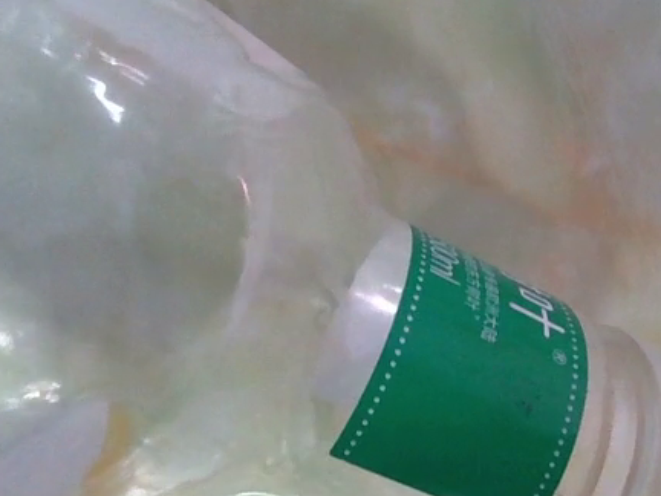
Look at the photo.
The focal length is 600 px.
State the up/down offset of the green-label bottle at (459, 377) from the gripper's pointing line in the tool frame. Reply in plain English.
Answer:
A correction of 1.9 centimetres up.
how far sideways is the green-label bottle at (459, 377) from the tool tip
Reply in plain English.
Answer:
From here, 0.4 centimetres right.
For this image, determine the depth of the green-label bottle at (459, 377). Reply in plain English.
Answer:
7.4 centimetres or so.
